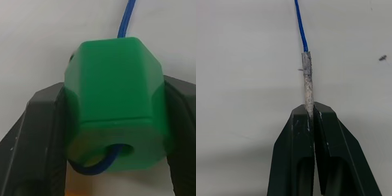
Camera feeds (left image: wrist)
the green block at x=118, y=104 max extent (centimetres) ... 4.1
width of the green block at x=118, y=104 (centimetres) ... 2.7
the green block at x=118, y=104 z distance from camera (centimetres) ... 7.6
